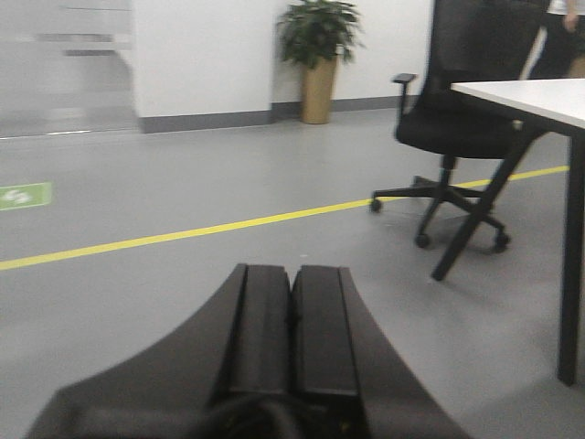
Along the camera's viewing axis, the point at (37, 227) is 197.8 cm out.
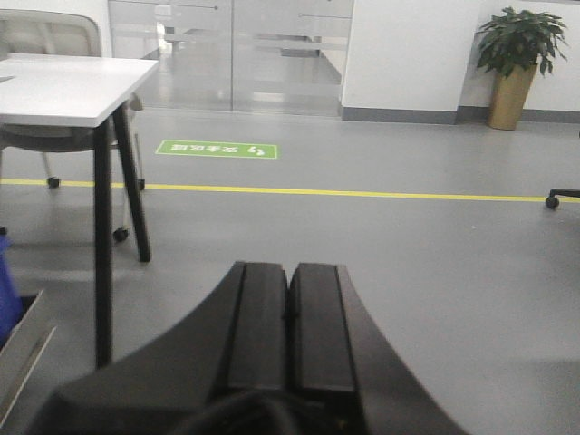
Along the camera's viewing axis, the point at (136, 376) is 7.1 cm out.
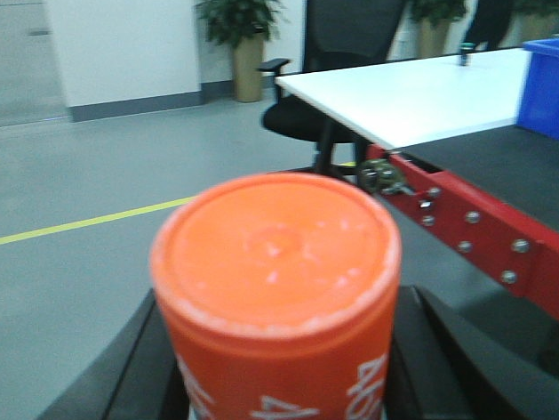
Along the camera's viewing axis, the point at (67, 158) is 278.3 cm out.
